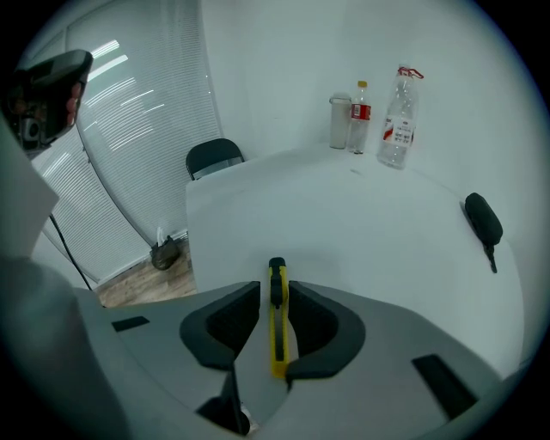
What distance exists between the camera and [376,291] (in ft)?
0.330

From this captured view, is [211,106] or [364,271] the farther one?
[211,106]

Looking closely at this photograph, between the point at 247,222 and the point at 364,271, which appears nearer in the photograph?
the point at 364,271

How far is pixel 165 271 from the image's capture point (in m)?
1.153

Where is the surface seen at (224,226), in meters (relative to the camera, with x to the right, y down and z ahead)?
(-0.078, 0.013, 0.194)

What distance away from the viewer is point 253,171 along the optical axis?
1.115ft

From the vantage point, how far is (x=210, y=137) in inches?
37.49

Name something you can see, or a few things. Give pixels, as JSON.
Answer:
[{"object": "yellow utility knife", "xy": [278, 333]}]

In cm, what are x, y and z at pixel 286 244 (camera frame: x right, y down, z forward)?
(1.4, 3.3, 15.9)

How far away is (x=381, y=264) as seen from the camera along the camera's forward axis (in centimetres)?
12.0

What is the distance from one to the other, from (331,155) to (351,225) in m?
0.311

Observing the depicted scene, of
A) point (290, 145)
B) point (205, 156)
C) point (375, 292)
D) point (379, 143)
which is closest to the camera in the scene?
point (375, 292)

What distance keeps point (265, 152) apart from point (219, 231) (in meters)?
1.041

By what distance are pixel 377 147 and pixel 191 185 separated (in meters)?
0.632

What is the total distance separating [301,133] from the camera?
0.605m

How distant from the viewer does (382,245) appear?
0.448 feet

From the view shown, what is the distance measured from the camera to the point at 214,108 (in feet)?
2.698

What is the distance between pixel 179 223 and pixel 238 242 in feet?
4.923
